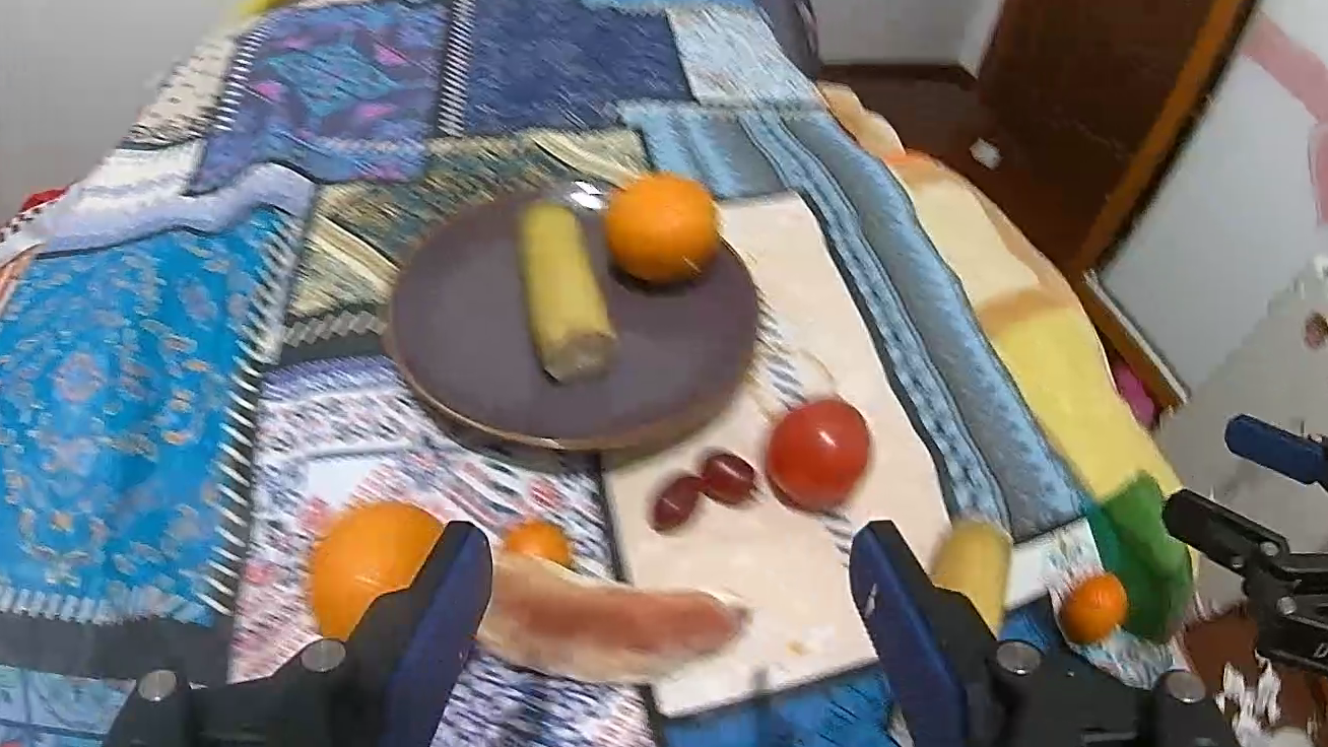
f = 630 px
width (the red tomato seen at (815, 464)) = 1.8 inches
spatial distance the plate seen at (460, 335) to the red tomato seen at (815, 464) = 7.1 inches
